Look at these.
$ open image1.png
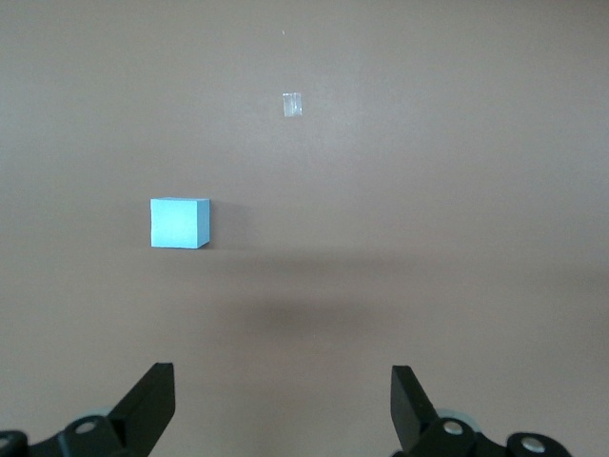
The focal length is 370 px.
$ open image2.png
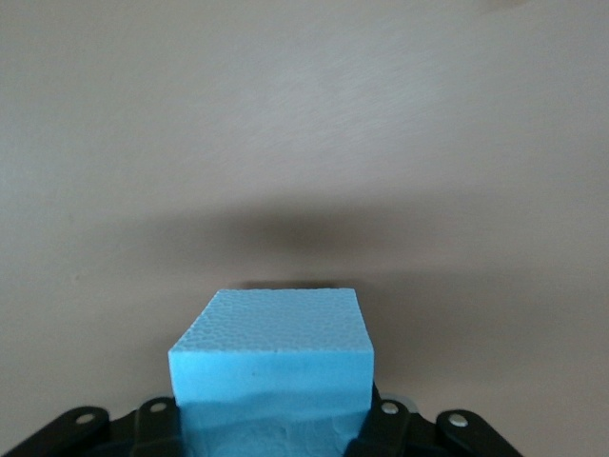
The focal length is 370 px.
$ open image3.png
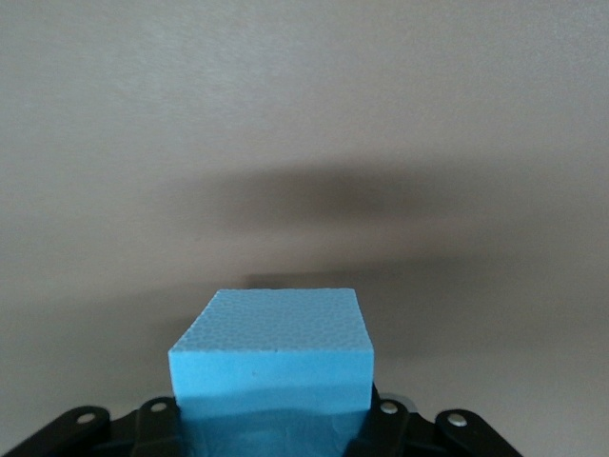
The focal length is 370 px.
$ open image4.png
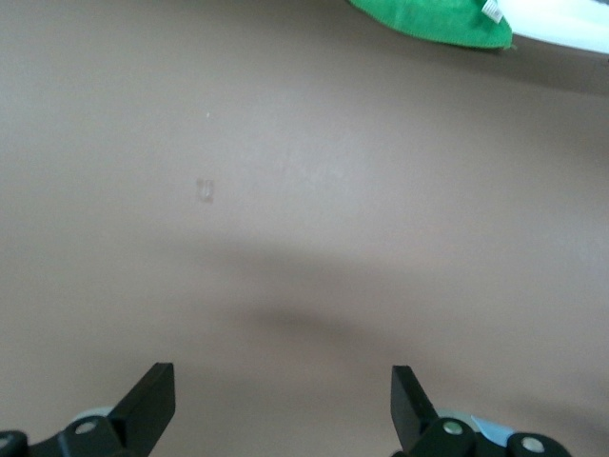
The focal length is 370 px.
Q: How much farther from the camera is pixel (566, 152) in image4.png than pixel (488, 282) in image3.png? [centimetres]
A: 25.5 centimeters
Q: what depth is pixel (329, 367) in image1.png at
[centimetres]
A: 56.2 centimeters
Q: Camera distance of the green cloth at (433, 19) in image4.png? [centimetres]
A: 42.5 centimeters
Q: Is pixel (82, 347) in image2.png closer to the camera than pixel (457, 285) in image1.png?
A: Yep
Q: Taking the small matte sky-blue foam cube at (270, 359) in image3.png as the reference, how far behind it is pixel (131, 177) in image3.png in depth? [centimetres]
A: 7.2 centimeters
